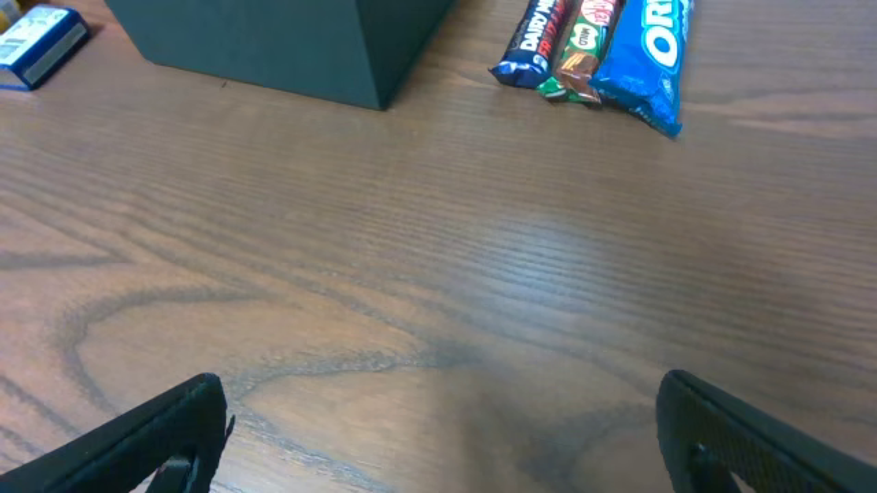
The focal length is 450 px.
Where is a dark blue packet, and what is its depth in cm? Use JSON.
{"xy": [522, 70], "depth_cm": 27.8}
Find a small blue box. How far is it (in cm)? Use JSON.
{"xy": [47, 34], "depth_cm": 33.5}
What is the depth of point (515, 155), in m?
0.260
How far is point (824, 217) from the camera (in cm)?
22.3
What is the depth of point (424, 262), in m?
0.226
